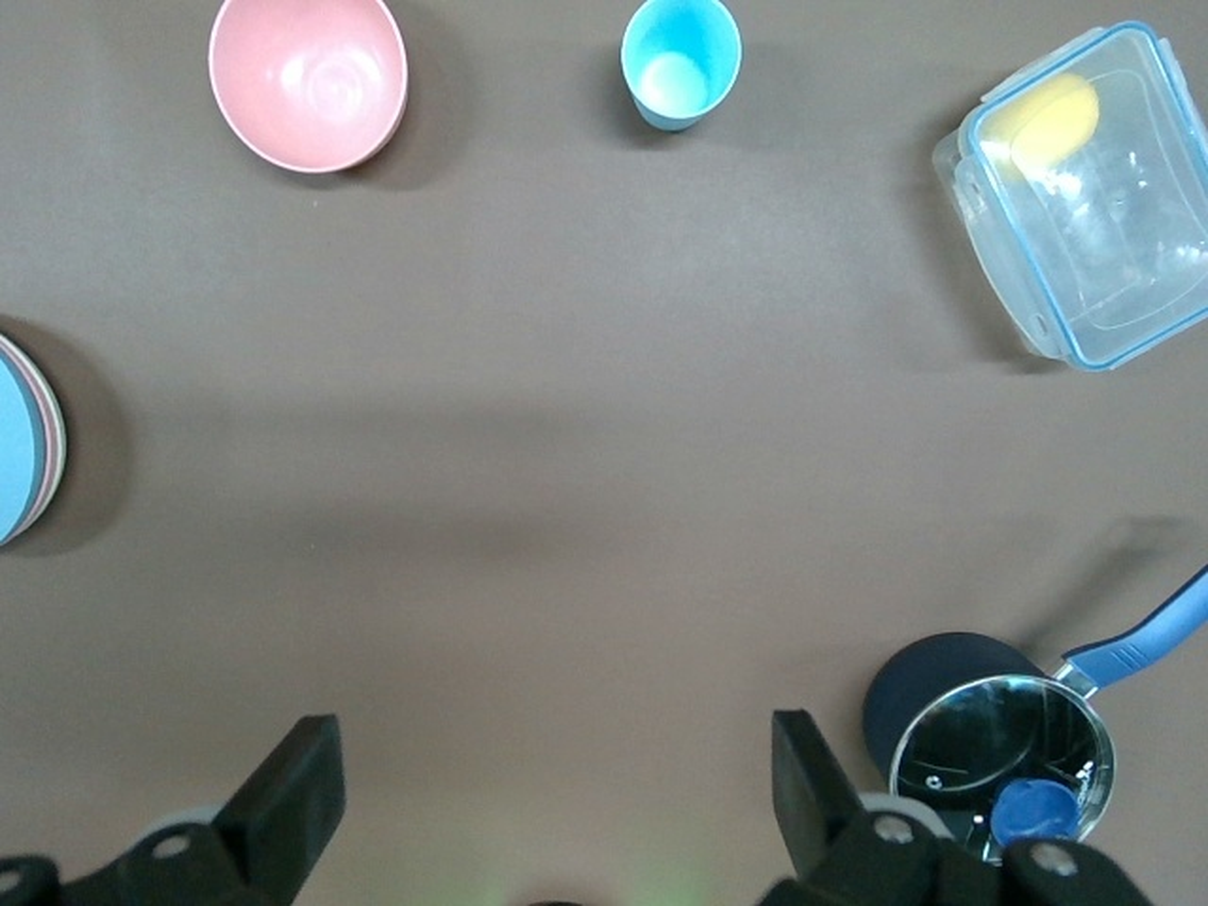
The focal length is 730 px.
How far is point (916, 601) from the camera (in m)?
0.62
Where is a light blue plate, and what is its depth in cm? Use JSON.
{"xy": [23, 435], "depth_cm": 54.5}
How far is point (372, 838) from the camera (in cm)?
66.3
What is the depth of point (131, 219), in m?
0.57
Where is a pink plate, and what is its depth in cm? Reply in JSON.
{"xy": [308, 74], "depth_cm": 54.1}
